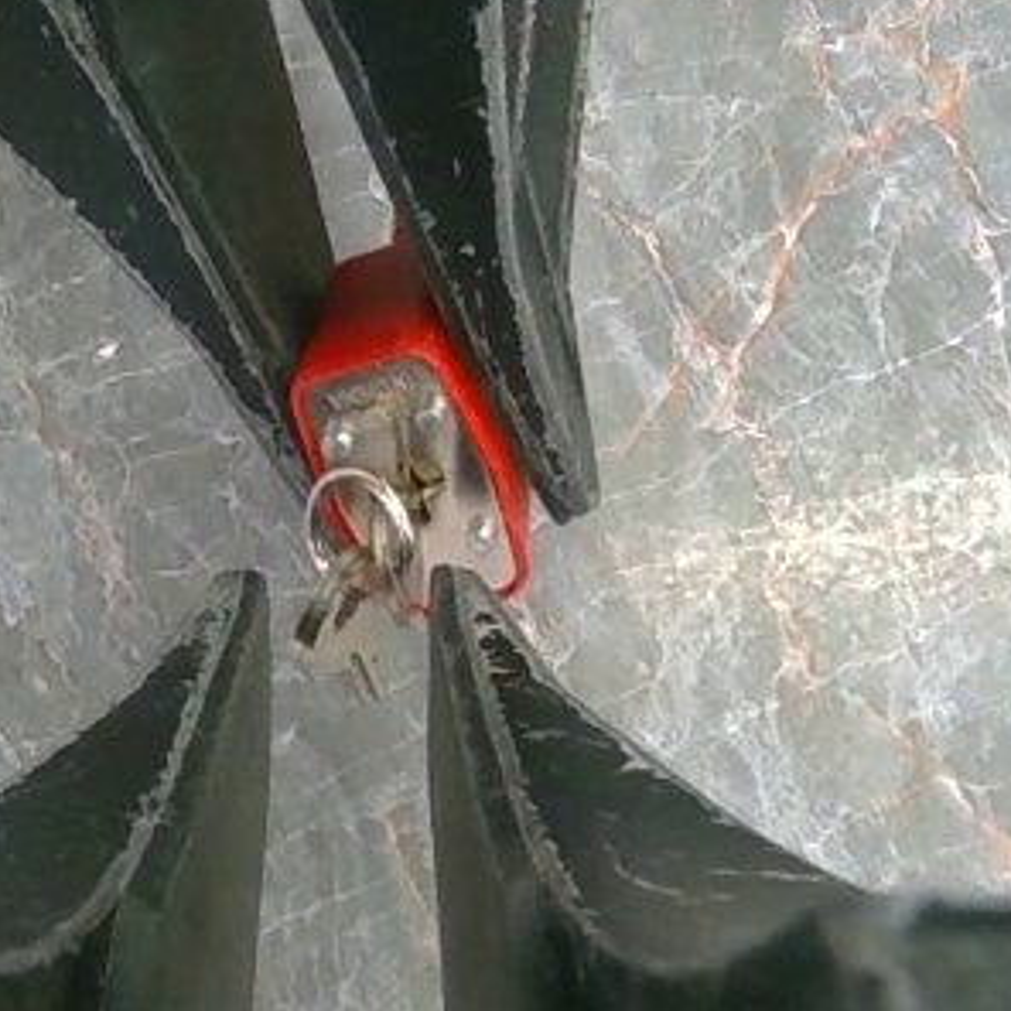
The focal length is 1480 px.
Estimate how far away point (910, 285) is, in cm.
29.5
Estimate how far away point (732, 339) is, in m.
0.298
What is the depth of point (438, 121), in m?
0.136
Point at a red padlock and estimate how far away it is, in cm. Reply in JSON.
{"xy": [387, 397], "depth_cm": 15.3}
